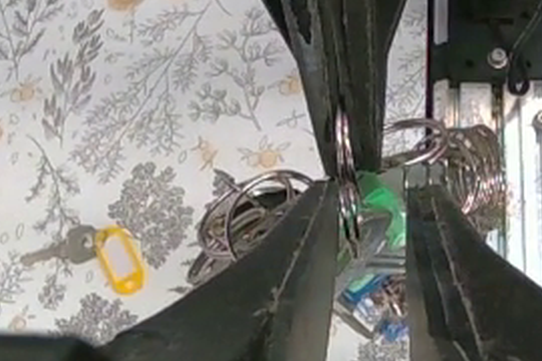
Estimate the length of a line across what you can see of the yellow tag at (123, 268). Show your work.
Real span ≈ 4.6 cm
Edges: (108, 229), (133, 291)
Span in the image = √((133 − 108)² + (291 − 229)²) = 67 px
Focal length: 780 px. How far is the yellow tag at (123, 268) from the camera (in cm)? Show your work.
Distance = focal length × real span ÷ span in the image = 780 × 4.6 ÷ 67 = 53.6 cm
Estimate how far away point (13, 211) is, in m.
0.54
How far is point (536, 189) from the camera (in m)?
0.52
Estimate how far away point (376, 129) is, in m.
0.15
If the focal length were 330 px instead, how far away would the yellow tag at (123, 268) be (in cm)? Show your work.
Distance = focal length × real span ÷ span in the image = 330 × 4.6 ÷ 67 = 22.7 cm
